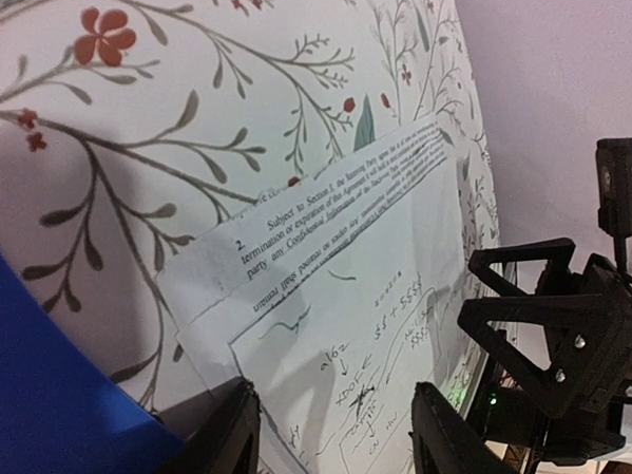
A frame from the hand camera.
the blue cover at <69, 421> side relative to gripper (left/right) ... Left.
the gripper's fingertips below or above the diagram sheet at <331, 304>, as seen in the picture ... Below.
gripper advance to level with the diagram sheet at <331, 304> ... 4 cm.
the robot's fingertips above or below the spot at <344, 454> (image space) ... Above.
